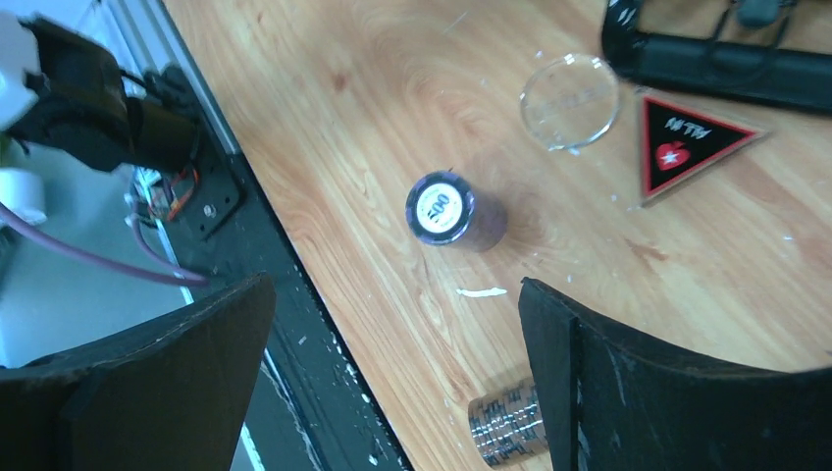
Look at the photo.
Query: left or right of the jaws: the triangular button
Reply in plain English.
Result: I'm going with right.
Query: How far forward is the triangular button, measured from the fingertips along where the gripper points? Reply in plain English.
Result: Something like 10.4 centimetres.
